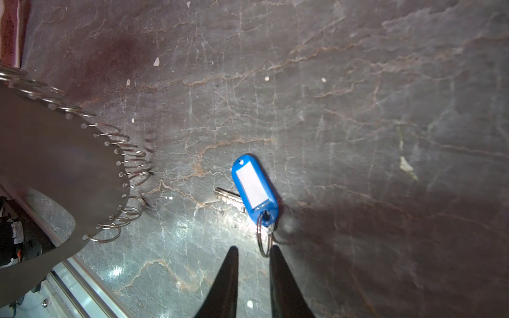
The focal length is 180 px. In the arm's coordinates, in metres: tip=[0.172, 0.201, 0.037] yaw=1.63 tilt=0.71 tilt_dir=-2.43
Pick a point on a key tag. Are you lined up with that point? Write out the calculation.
Key tag: pixel (251, 183)
Where the gripper would land if lowered straight down: (271, 240)
Gap right in the image ≈ -0.012 m
Gap up in the image ≈ 0.035 m
Image right, in the arm's axes = (cos(yaw), sin(yaw)) = (cos(1.63), sin(1.63)) = (-0.059, 0.998)
Image up, in the arm's axes = (-sin(yaw), cos(yaw)) = (-0.998, -0.059)
Move = gap right · image right + gap up · image up = -0.012 · (-0.059, 0.998) + 0.035 · (-0.998, -0.059) = (-0.034, -0.014) m
Goal = tip + move = (0.172, 0.201) + (-0.034, -0.014) = (0.138, 0.187) m
Distance to move = √((-0.034)² + (-0.014)²) = 0.037 m
Lined up (within 0.02 m)? 0.037 ≥ 0.02, so no
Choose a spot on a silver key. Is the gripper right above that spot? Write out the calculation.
Silver key: pixel (230, 198)
Where the gripper would land if lowered straight down: (271, 240)
Gap right in the image ≈ -0.033 m
Gap up in the image ≈ 0.024 m
Image right, in the arm's axes = (cos(yaw), sin(yaw)) = (cos(1.63), sin(1.63)) = (-0.059, 0.998)
Image up, in the arm's axes = (-sin(yaw), cos(yaw)) = (-0.998, -0.059)
Move = gap right · image right + gap up · image up = -0.033 · (-0.059, 0.998) + 0.024 · (-0.998, -0.059) = (-0.022, -0.034) m
Goal = tip + move = (0.172, 0.201) + (-0.022, -0.034) = (0.150, 0.167) m
Distance to move = √((-0.022)² + (-0.034)²) = 0.040 m
Lined up (within 0.02 m)? 0.040 ≥ 0.02, so no
